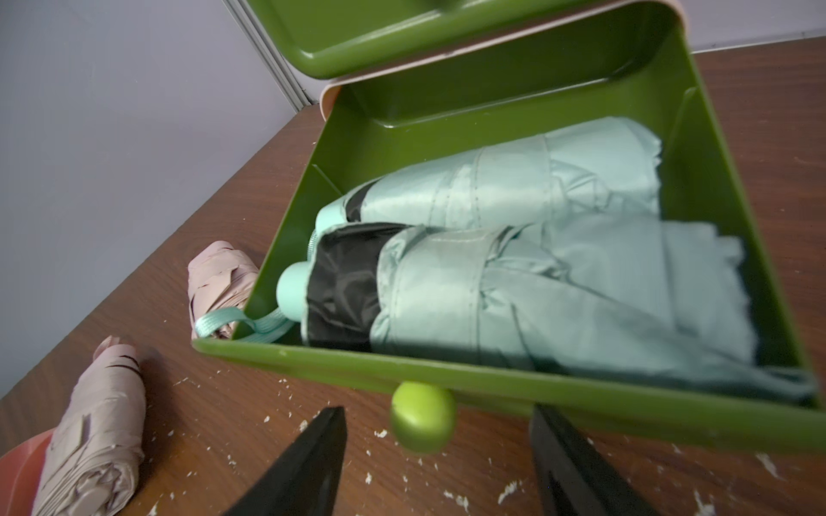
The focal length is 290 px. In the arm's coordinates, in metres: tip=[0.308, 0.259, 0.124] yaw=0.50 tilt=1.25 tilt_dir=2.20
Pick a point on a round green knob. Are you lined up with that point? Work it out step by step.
Round green knob: at (423, 407)
Spot straight below the gripper: (422, 425)
Gap right in the image ≈ 0.001 m
Gap up in the image ≈ 0.005 m
Image right, in the arm's axes = (cos(yaw), sin(yaw)) = (cos(0.50), sin(0.50)) = (0.878, 0.479)
Image up, in the arm's axes = (-sin(yaw), cos(yaw)) = (-0.479, 0.878)
Move = gap right · image right + gap up · image up = 0.001 · (0.878, 0.479) + 0.005 · (-0.479, 0.878) = (-0.002, 0.005) m
Target = tip + move = (0.308, 0.259) + (-0.002, 0.005) = (0.306, 0.264) m
Length of the move = √((-0.002)² + 0.005²) = 0.005 m
Lined up (within 0.02 m)? 0.005 < 0.02, so yes
